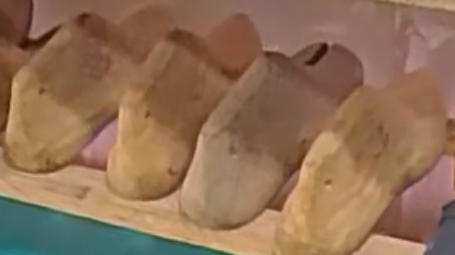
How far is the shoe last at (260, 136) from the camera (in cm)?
74.4
